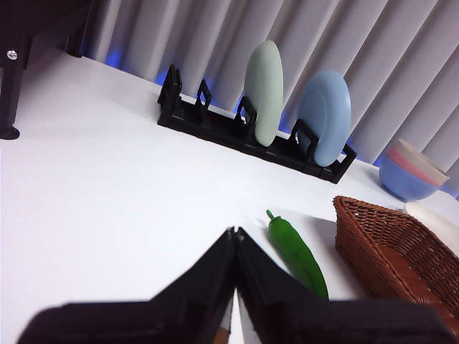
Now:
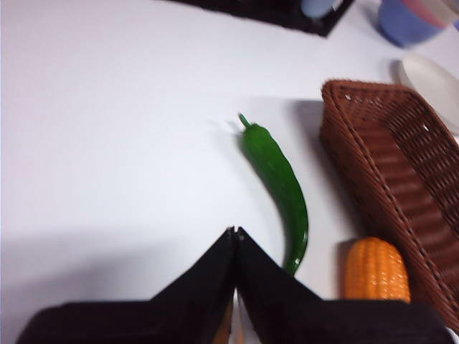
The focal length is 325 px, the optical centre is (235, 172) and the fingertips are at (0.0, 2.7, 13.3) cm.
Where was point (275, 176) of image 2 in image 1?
[297, 259]
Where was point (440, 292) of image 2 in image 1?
out of view
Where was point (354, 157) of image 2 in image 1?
[369, 254]
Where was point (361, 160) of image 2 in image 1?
[376, 257]
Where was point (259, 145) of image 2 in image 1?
[283, 233]
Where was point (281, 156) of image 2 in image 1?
[302, 243]
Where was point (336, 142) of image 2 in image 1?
[349, 244]
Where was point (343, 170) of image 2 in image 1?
[359, 269]
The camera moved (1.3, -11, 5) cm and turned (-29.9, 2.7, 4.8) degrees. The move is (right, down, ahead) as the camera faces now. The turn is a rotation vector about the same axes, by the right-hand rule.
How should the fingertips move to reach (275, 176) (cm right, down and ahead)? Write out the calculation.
Match in image 1: (297, 259)
Lens distortion: small
With the camera's turn undone = (297, 259) rotated by (29.9, -2.7, -4.8) degrees = (281, 81)
Disparity in y = 81 - 176 = -95 px
Pixels from centre = 81 - 172 = -91 px
Depth = (focal length × move down - pixels from centre × move ahead) / disparity = (325 × (-11) - (-91) × 5) / (-95) = (-3575 - (-455)) / (-95) = -3120 / (-95) = 32.8 cm
Right of the camera = (x - centre x) × depth / focal length = (275 - 235) × 32.8 / 325 = 4.0 cm
Down from the camera = (y - centre y) × depth / focal length = (176 - 172) × 32.8 / 325 = 0.4 cm
From the fingertips = (right, down, depth) - fingertips = (4.0, 0.4, 32.8) - (0.0, 2.7, 13.3) = (4.0, -2.3, 19.5) cm
Between the fingers? no
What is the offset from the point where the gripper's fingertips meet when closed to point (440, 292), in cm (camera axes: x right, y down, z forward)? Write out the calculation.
Match in image 1: out of view, so can't triangulate
Depth ≈ 27.1 cm
Right of the camera = (x - centre x) × depth / focal length = (440 - 235) × 27.1 / 325 = 17.1 cm
Down from the camera = (y - centre y) × depth / focal length = (292 - 172) × 27.1 / 325 = 10.0 cm
From the fingertips = (right, down, depth) - fingertips = (17.1, 10.0, 27.1) - (0.0, 2.7, 13.3) = (17.1, 7.3, 13.8) cm
Between the fingers? no
